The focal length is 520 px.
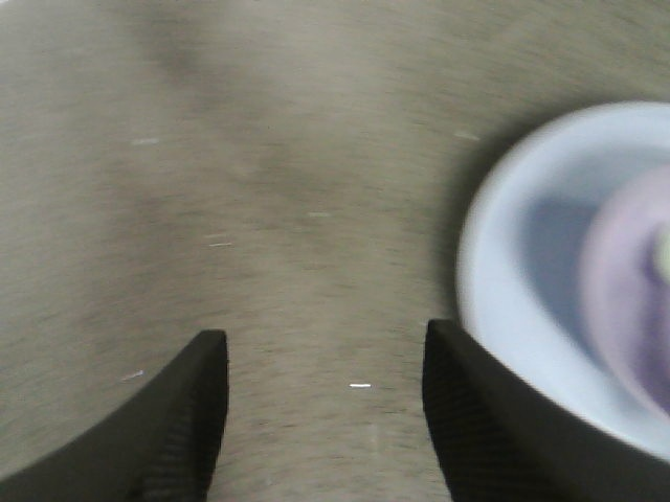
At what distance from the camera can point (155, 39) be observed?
37.0 centimetres

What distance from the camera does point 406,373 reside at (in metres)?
0.301

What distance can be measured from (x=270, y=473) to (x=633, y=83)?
0.323m

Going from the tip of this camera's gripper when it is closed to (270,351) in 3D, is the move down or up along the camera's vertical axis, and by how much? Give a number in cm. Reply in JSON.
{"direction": "down", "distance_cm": 4.4}

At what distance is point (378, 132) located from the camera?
336mm

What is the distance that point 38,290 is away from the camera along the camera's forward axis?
33.1cm

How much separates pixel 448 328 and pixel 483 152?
0.239m

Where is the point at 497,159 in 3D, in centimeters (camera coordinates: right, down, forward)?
(10.9, -4.2, 32.3)

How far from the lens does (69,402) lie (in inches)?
12.32

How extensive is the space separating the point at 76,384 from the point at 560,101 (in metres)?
0.345

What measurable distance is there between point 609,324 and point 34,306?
1.101 feet

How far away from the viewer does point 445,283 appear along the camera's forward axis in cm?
31.0

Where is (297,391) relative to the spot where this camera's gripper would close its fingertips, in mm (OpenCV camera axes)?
(-15, 66, 183)

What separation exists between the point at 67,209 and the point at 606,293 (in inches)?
12.91

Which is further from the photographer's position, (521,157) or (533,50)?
(533,50)

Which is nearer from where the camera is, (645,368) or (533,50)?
(645,368)

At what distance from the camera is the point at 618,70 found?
0.333 meters

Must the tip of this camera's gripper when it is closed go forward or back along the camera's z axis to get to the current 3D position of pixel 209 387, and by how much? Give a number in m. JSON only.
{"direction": "back", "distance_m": 0.019}

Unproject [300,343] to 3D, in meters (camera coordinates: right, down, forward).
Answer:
(-0.013, 0.070, 0.310)

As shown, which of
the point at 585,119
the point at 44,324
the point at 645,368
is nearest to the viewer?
the point at 645,368

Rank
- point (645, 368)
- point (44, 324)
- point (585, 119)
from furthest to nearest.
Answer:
point (44, 324) → point (585, 119) → point (645, 368)

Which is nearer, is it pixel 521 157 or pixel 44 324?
pixel 521 157

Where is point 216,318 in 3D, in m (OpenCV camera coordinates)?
(-0.065, 0.056, 0.317)

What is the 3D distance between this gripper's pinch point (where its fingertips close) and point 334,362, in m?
0.192

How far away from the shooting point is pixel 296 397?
303mm

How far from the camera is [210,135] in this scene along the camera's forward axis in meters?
0.347

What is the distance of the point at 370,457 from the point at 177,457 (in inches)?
9.29
